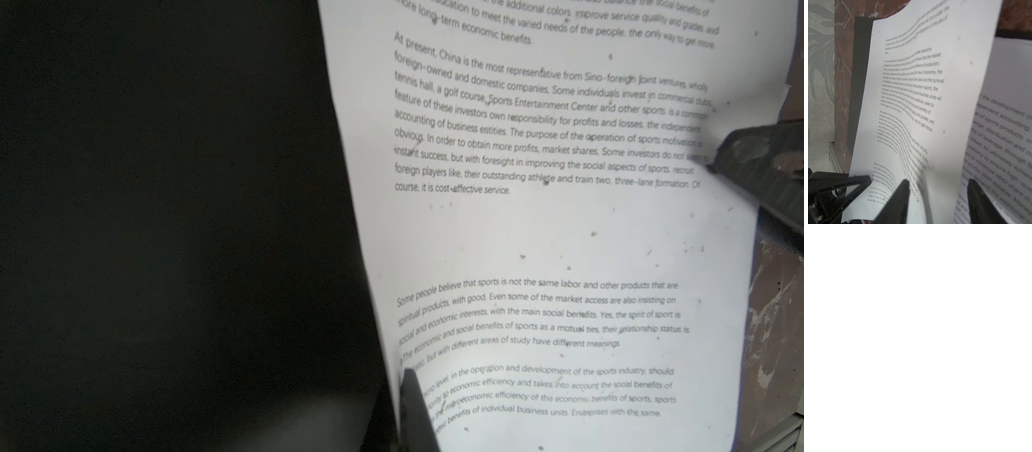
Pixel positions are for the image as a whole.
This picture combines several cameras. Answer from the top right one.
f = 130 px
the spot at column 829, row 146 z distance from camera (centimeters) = 61
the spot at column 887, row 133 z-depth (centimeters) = 20
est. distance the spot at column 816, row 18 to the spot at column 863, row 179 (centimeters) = 52
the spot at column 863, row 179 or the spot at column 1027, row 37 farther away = spot at column 863, row 179
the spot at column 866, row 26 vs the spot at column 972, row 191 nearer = spot at column 972, row 191
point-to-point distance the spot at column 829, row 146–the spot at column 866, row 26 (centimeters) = 54
